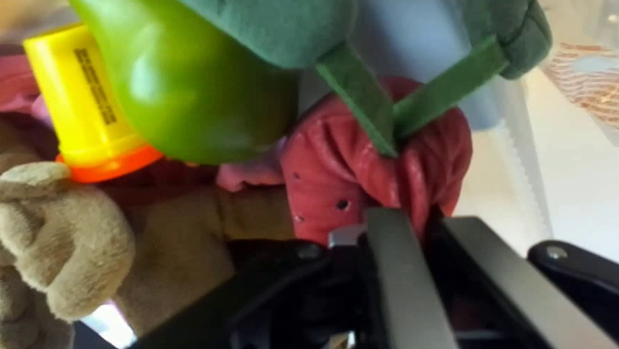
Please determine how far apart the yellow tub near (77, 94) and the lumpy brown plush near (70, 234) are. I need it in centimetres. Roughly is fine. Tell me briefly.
Around 5 cm, point to point.
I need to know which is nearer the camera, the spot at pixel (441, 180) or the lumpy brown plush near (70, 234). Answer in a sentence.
It's the spot at pixel (441, 180).
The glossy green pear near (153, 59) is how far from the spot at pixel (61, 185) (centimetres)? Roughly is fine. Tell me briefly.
Somewhere around 8 cm.
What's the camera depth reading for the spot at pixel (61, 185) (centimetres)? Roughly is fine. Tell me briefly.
About 19 cm.
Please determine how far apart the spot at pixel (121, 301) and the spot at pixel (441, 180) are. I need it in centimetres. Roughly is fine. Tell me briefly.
roughly 14 cm
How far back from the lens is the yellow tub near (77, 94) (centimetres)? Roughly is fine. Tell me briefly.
About 18 cm.
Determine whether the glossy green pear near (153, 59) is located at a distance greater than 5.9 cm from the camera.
yes
